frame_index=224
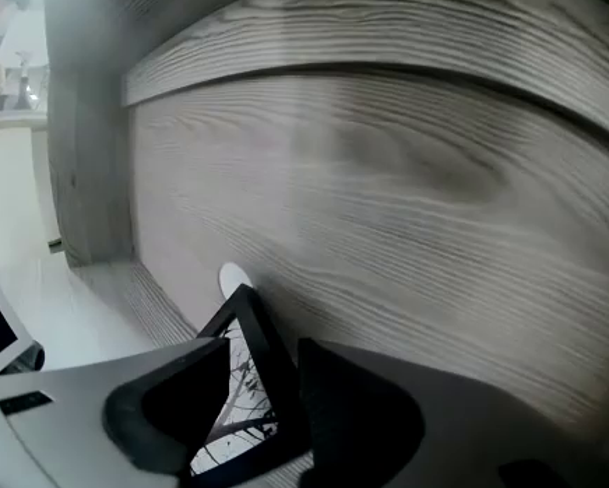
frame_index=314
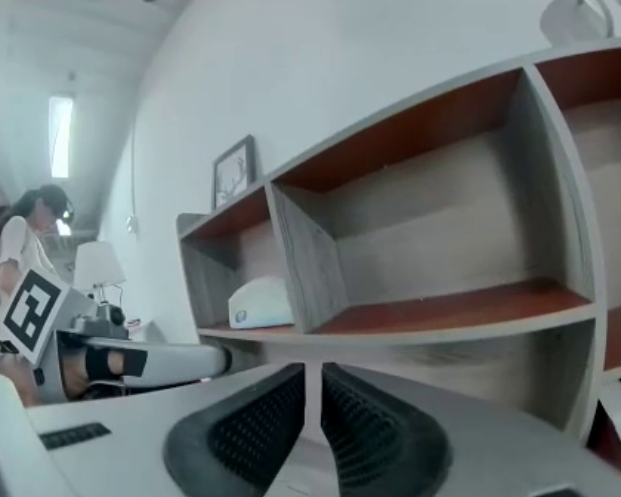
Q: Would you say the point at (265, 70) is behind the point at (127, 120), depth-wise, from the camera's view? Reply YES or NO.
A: NO
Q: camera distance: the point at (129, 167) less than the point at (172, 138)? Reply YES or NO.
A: NO
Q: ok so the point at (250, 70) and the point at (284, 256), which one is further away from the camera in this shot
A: the point at (250, 70)
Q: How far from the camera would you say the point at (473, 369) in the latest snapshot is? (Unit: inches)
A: 10.2 in
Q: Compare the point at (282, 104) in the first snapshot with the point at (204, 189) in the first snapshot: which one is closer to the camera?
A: the point at (282, 104) in the first snapshot
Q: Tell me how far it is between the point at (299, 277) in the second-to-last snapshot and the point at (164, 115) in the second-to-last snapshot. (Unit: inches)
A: 9.0 in
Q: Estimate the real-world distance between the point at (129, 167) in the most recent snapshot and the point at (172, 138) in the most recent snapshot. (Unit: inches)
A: 34.1 in
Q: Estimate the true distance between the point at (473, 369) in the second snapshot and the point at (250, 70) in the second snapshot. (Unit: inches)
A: 32.4 in
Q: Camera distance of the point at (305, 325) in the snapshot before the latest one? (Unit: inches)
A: 5.7 in
